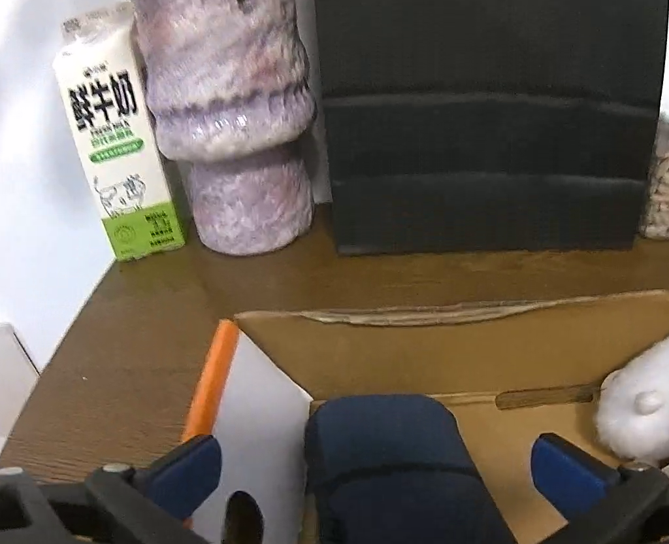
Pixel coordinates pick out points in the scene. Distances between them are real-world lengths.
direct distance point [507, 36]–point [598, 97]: 81 millimeters.
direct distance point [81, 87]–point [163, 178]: 115 millimeters.
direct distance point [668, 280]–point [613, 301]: 175 millimeters.
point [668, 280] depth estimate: 329 millimeters.
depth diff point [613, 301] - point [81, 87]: -139 millimeters.
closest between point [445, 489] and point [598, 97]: Point [445, 489].
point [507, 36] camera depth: 298 millimeters.
